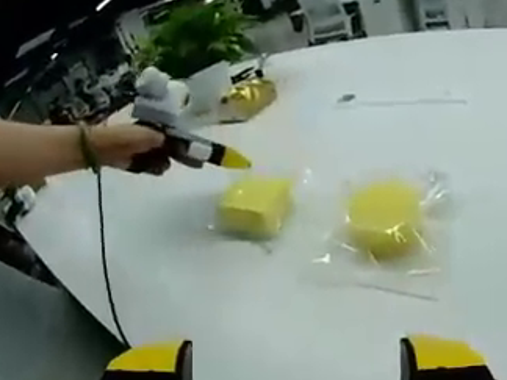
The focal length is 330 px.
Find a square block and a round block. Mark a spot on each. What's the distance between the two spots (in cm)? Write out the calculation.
Square block: pixel (255, 205), depth ≈ 39.5 cm
Round block: pixel (385, 216), depth ≈ 31.3 cm
Offset in the image plane ≈ 13.5 cm
Depth offset = 39.5 - 31.3 = 8.2 cm
Total distance = sqrt(offset in the image plane^2 + depth offset^2) = sqrt(13.5^2 + 8.2^2) = 15.8 cm
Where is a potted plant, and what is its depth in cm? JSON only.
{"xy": [199, 32], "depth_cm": 79.9}
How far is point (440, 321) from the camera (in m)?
0.244
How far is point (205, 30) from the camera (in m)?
0.803
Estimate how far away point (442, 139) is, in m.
0.449
